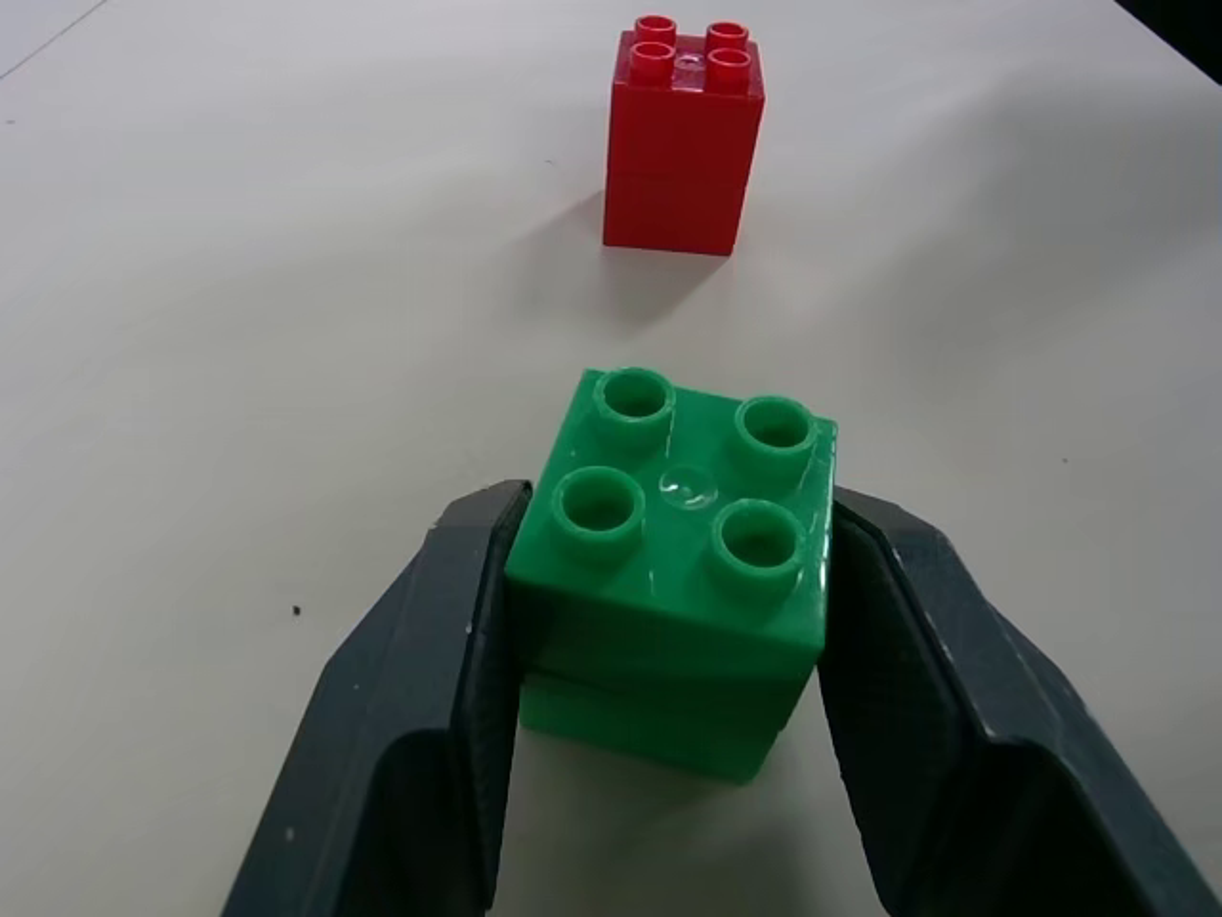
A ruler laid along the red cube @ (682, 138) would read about 1.9 inches.
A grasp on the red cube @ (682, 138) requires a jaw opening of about 1.3 inches.
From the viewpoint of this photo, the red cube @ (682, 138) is 6.4 inches away.
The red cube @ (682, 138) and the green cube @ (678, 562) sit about 4.7 inches from each other.
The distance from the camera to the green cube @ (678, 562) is 3.0 inches.
